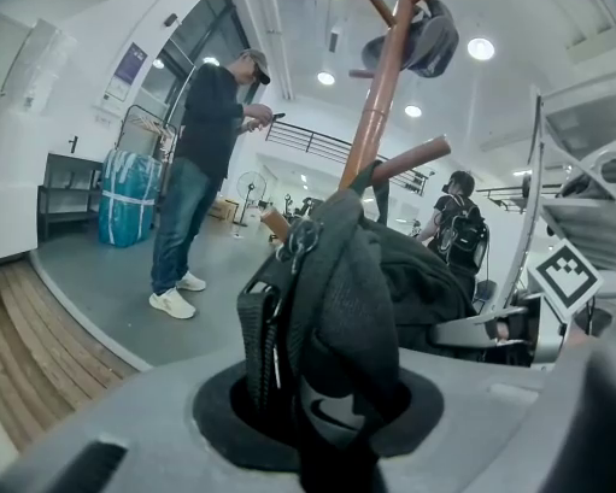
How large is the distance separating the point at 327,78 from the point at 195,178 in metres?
5.515

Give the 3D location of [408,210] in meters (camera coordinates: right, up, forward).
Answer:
(3.223, 1.182, 5.356)

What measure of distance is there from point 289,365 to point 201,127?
109.7cm

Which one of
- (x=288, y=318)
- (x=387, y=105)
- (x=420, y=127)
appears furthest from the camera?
(x=420, y=127)

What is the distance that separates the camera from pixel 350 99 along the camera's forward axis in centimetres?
456.9

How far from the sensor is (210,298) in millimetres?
1250

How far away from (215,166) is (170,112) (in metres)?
2.785

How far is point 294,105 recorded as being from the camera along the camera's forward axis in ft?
16.806

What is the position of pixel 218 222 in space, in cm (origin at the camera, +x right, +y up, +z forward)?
(-204.2, 55.4, 394.0)

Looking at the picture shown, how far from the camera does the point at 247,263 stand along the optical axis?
221.7 cm

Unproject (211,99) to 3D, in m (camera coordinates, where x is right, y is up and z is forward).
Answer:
(-0.502, 0.756, 0.729)

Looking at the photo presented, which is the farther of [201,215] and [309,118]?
[309,118]

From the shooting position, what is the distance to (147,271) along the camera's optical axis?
117.5cm

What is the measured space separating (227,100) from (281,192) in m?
5.106

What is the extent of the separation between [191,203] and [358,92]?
5.728 meters

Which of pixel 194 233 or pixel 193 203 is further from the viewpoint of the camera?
pixel 194 233

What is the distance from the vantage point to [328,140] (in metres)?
5.331

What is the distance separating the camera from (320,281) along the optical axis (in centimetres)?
7.0

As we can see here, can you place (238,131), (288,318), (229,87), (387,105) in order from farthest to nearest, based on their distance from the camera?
(238,131) > (229,87) > (387,105) > (288,318)

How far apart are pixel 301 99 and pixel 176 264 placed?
6443 millimetres

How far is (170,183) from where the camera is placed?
2.624 ft

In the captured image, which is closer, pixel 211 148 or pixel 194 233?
pixel 211 148

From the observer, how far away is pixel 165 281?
0.892 m
